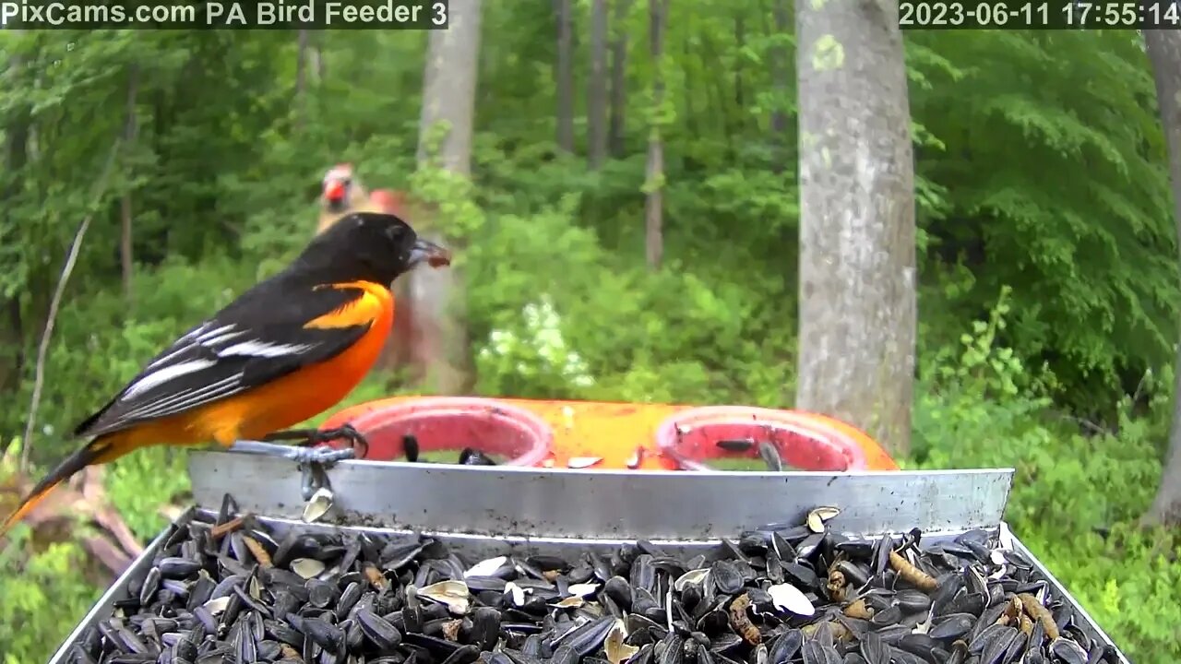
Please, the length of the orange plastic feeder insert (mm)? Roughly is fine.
Roughly 220 mm.
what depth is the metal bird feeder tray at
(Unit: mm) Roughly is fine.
The camera is 358 mm from the metal bird feeder tray.
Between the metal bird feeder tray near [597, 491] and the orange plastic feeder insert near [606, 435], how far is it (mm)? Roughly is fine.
Close to 102 mm.
